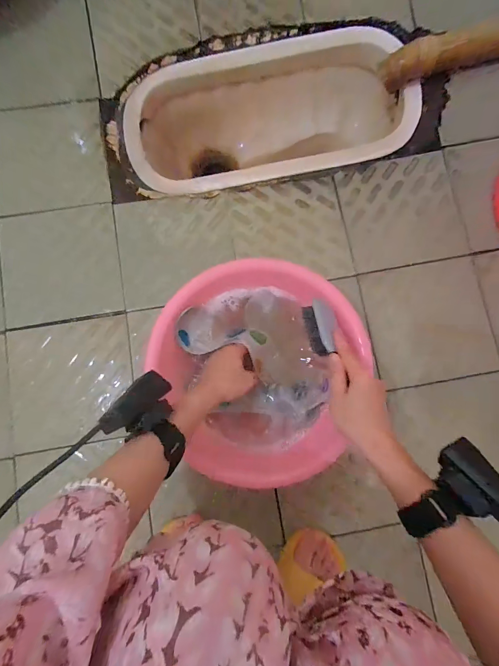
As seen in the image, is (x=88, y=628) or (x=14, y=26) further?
(x=14, y=26)

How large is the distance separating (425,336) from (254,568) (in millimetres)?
461

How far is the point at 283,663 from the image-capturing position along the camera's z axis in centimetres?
17.4

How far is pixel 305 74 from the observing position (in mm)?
678

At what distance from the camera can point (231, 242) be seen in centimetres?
56.0

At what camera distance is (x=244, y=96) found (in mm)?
707

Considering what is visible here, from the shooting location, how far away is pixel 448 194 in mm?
560

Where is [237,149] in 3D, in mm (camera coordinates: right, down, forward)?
(-29, -452, 792)

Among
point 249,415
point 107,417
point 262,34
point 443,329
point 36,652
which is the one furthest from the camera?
point 262,34

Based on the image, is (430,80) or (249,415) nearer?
(249,415)

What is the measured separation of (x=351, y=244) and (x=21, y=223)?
543 millimetres

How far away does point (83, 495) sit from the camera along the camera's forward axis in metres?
0.234

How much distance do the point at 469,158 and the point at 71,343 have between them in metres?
0.757

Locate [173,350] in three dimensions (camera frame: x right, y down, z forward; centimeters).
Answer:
(-11.0, 2.5, 46.2)

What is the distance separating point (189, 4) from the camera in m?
0.607

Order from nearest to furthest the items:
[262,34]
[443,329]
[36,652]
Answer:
[36,652] → [443,329] → [262,34]

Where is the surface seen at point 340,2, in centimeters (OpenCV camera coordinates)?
(16.6, -60.4, 58.8)

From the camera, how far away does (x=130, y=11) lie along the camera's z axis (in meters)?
0.598

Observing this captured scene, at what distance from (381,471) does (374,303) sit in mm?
312

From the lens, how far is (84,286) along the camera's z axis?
537mm

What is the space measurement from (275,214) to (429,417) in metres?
0.427

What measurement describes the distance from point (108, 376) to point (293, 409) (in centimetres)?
30.7

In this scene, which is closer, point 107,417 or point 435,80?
point 107,417
